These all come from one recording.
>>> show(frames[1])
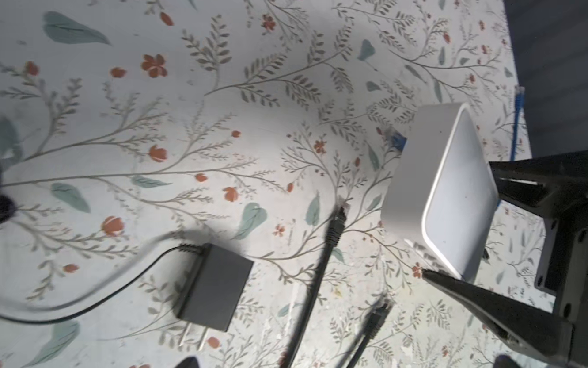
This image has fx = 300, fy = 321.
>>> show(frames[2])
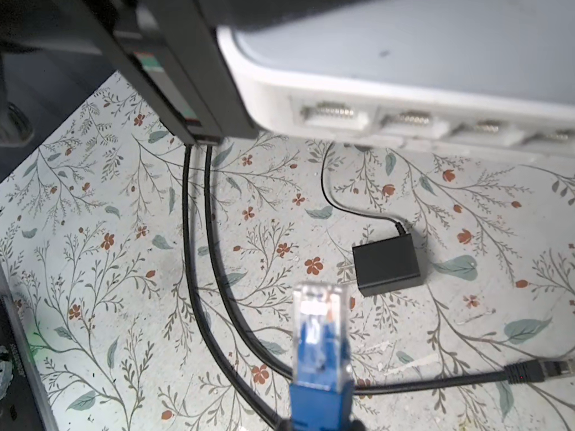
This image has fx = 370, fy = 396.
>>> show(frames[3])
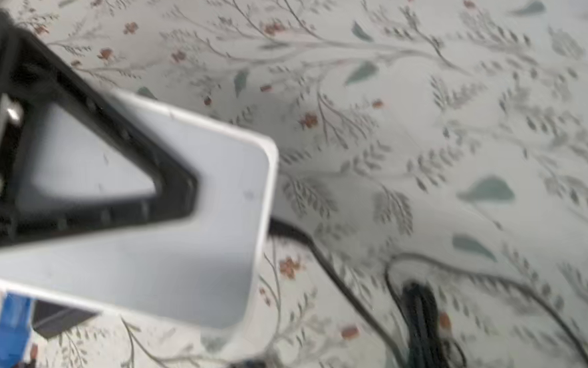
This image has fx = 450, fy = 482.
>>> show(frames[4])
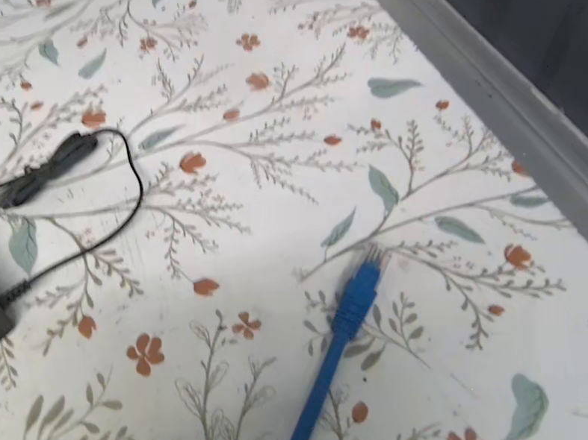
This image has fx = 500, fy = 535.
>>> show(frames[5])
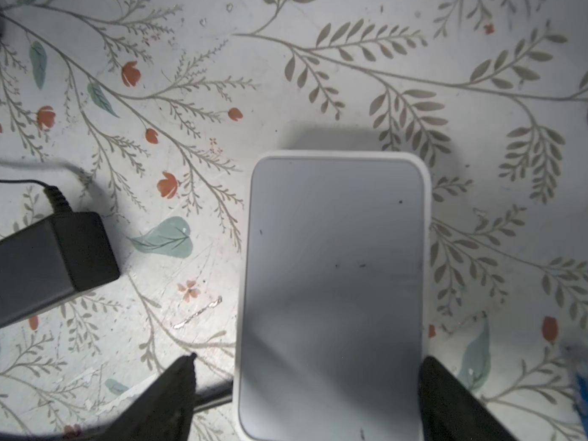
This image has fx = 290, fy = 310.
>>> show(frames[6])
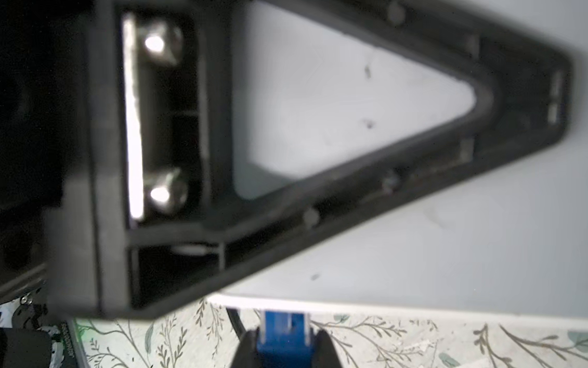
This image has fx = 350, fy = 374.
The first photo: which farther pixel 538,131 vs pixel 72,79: Pixel 538,131.
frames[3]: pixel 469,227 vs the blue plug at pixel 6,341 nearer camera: The blue plug at pixel 6,341.
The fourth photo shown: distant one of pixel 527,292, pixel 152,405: Pixel 527,292.
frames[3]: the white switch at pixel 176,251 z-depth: 15 centimetres.
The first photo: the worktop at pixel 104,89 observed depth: 23 centimetres.
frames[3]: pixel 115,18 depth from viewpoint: 45 centimetres.
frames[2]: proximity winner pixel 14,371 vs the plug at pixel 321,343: The plug at pixel 321,343.
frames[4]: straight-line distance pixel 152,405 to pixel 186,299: 5 centimetres.
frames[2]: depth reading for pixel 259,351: 32 centimetres.
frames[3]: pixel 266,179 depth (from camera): 17 centimetres.
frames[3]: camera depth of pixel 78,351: 28 centimetres.
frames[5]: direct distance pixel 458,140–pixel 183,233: 13 centimetres.
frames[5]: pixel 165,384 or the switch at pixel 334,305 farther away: The switch at pixel 334,305.
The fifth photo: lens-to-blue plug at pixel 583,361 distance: 11 centimetres.
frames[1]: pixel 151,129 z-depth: 24 centimetres.
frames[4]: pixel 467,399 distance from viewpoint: 22 centimetres.
